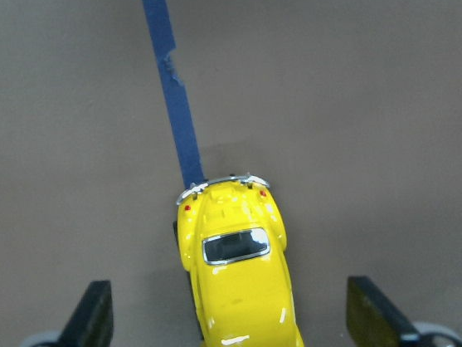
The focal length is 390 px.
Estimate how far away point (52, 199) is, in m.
0.182
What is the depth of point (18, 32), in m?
0.171
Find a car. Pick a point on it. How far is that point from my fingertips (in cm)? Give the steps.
Where the fingertips would meet: pixel (226, 286), depth ≈ 16.0 cm
Car: pixel (231, 228), depth ≈ 16.0 cm
Forward = object depth − fingertip depth = 16.0 − 16.0 = 0.0 cm
Right of the fingertips ≈ 0.2 cm
Down from the fingertips ≈ -2.4 cm
Total distance = √(forward² + right² + down²) = √(0.0² + 0.2² + (-2.4)²) = 2.4 cm
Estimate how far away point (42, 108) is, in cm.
17.6
